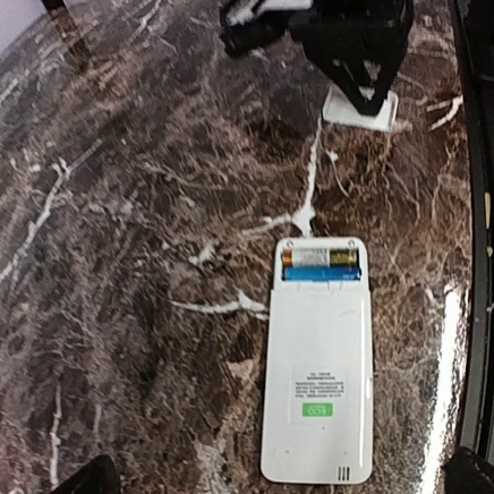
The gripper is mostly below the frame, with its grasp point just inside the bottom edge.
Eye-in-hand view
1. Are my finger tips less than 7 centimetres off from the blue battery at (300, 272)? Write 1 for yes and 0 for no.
0
